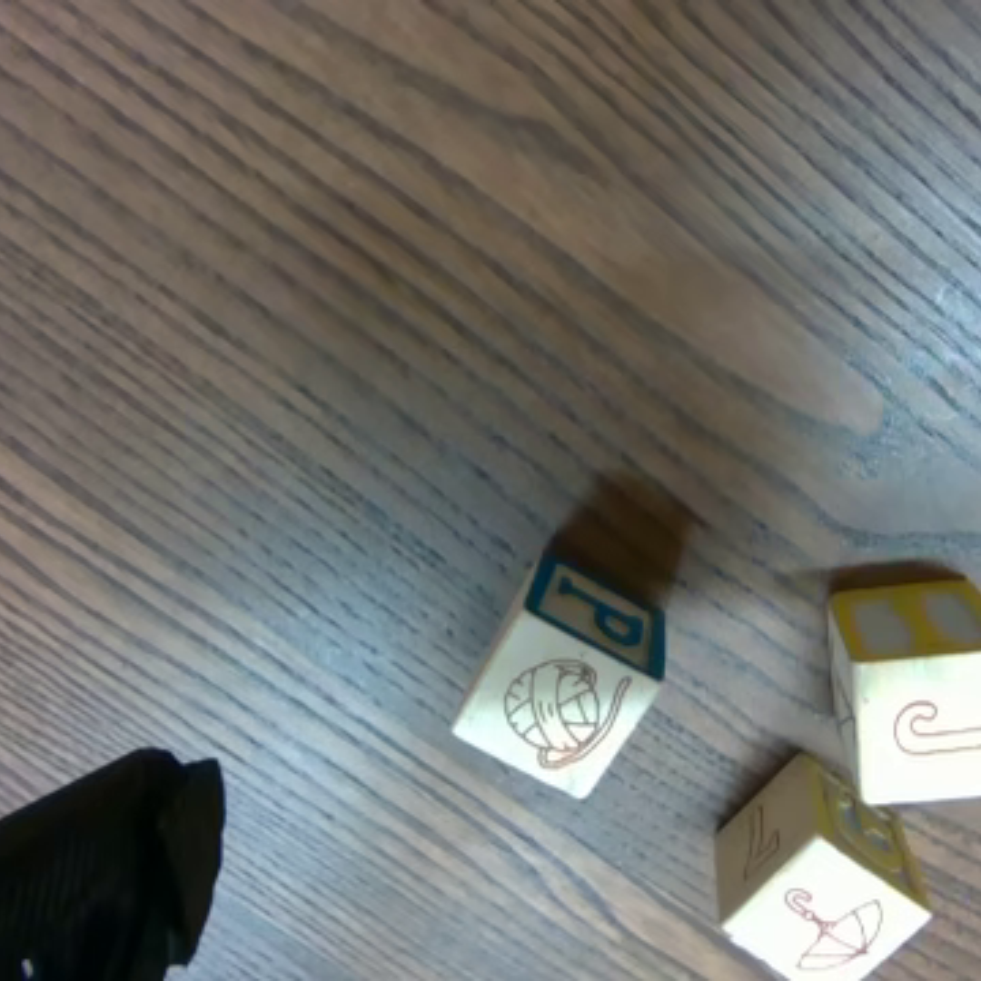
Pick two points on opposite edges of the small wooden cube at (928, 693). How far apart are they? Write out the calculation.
Real size ≈ 4.2 cm
Opposite edges: (919, 583), (937, 800)
Size in the image = √((937 - 919)² + (800 - 583)²) = 218 px
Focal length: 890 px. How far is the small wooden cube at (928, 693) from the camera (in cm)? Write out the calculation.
Depth = focal length × real size / size in the image = 890 × 4.2 / 218 = 17.1 cm
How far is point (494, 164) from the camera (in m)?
0.164
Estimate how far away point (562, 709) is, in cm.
16.3
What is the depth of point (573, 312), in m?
0.171
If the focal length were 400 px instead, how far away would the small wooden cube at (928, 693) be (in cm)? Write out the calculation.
Depth = focal length × real size / size in the image = 400 × 4.2 / 218 = 7.7 cm
